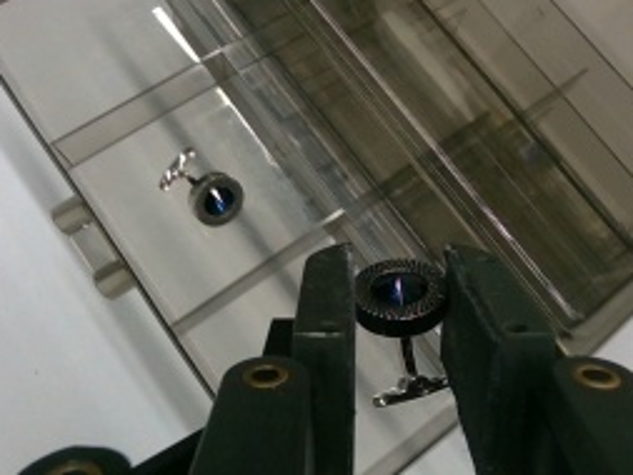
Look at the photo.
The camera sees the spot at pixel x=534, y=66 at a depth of 267 mm.
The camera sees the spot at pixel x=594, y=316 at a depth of 155 mm.
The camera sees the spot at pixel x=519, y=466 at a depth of 76 mm.
